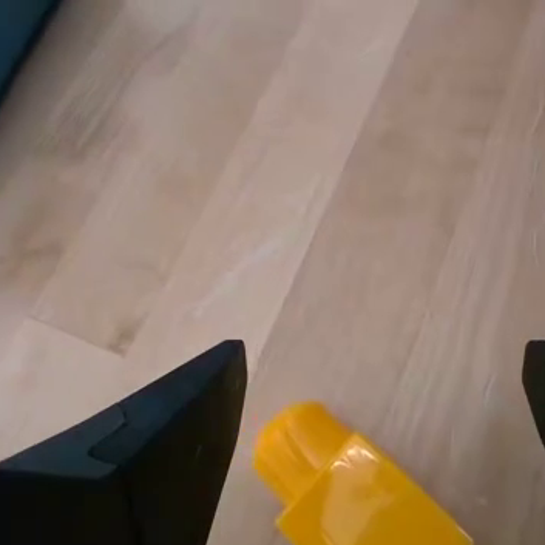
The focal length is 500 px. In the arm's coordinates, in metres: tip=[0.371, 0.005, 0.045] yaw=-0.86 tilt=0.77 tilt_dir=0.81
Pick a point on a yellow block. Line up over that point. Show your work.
Yellow block: at (355, 494)
Spot straight below the gripper: (385, 410)
Error right in the picture ≈ -0.008 m
Error up in the picture ≈ -0.025 m
Picture right, in the arm's axes = (cos(yaw), sin(yaw)) = (cos(-0.86), sin(-0.86)) = (0.652, -0.758)
Picture up, in the arm's axes = (-sin(yaw), cos(yaw)) = (0.758, 0.652)
Move = error right × picture right + error up × picture up = -0.008 × (0.652, -0.758) + (-0.025) × (0.758, 0.652) = (-0.024, -0.010) m
Goal = tip + move = (0.371, 0.005) + (-0.024, -0.010) = (0.347, -0.005) m
Length of the move = √((-0.024)² + (-0.010)²) = 0.026 m
Lined up before the move (within 0.02 m)? 0.026 ≥ 0.02, so no
